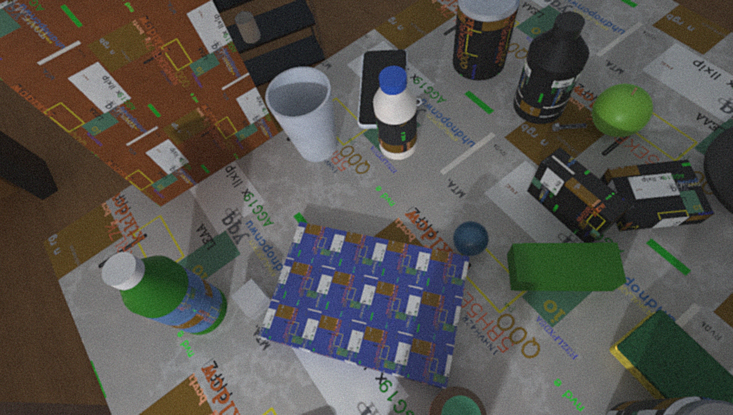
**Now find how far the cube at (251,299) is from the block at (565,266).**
33.7 cm

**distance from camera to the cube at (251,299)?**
46.8 cm

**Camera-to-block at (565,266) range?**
43.8 cm

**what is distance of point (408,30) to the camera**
66.2 cm

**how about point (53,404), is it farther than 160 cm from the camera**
No

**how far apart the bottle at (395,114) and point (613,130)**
26.7 cm

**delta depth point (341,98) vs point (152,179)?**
9.1 cm

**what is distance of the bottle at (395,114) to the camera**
47.9 cm

